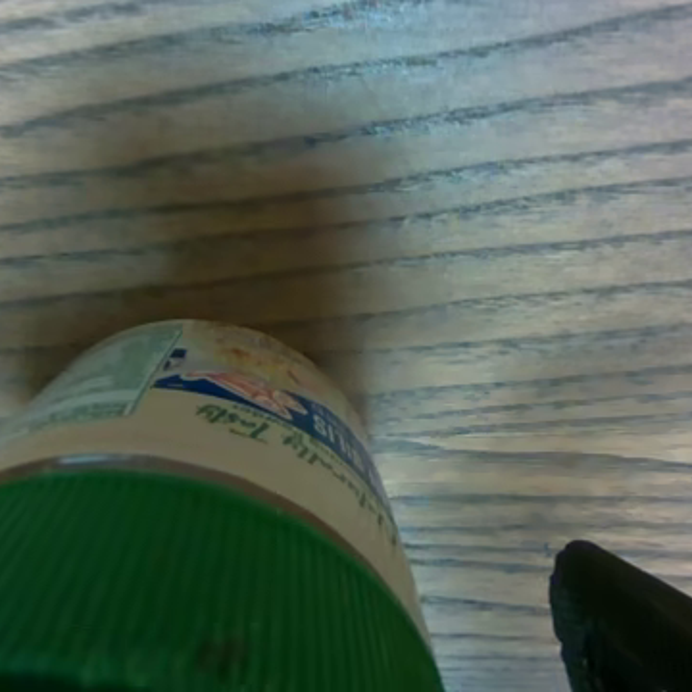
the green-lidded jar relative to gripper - left: 10 mm, up: 31 mm and back: 29 mm
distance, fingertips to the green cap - 48 mm
